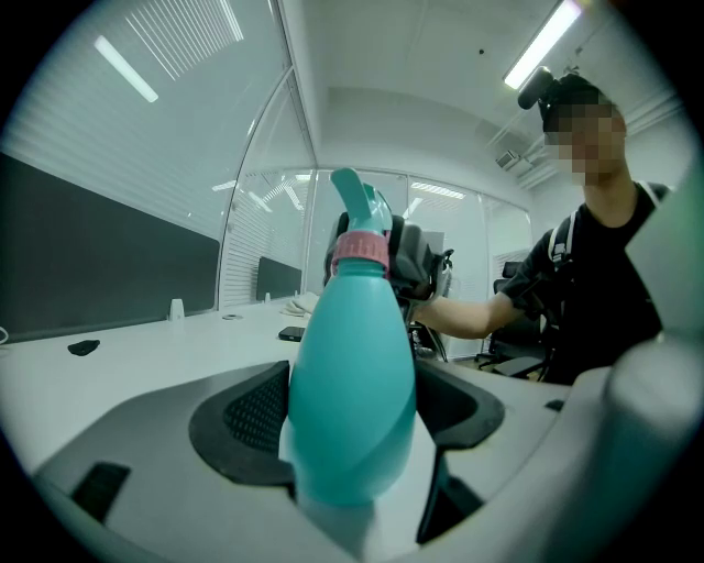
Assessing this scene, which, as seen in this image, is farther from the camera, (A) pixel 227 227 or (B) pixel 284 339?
(A) pixel 227 227

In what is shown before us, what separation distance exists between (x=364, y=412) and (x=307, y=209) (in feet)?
6.335

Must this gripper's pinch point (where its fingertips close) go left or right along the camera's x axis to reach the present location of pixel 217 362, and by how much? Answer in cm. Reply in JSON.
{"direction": "left", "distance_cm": 21.3}

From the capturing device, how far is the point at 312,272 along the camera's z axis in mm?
1796

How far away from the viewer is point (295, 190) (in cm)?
127.6

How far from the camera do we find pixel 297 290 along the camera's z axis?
1.502 m

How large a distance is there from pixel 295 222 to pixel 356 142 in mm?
1452

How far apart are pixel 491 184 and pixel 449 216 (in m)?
1.081

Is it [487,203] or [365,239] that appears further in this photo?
[487,203]

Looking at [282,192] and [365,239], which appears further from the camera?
[282,192]

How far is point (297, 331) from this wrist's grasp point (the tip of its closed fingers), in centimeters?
30.7

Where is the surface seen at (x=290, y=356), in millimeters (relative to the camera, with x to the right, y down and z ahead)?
(-104, 127, 258)

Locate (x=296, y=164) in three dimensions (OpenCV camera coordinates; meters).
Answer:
(-0.472, -0.996, 1.197)

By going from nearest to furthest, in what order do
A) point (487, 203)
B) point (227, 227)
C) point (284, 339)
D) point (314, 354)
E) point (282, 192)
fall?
point (314, 354), point (284, 339), point (227, 227), point (282, 192), point (487, 203)

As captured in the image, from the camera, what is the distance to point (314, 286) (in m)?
1.795

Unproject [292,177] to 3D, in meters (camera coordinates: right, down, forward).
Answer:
(-0.480, -0.834, 1.158)

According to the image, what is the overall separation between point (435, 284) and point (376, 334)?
139 millimetres

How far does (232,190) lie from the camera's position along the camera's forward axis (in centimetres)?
54.9

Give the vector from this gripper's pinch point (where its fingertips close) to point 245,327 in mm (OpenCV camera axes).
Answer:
(-294, 69, 284)

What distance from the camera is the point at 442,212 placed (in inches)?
74.43

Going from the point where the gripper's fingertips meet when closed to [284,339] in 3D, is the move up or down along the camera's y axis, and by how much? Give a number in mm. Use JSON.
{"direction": "down", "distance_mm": 72}

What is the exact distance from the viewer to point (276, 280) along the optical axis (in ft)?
3.375

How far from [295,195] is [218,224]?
949 mm

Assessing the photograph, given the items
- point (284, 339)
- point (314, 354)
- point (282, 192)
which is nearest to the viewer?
point (314, 354)

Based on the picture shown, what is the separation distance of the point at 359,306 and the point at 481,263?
2.581 meters

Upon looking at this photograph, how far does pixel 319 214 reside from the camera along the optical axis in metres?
1.807

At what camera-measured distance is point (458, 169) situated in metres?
1.851
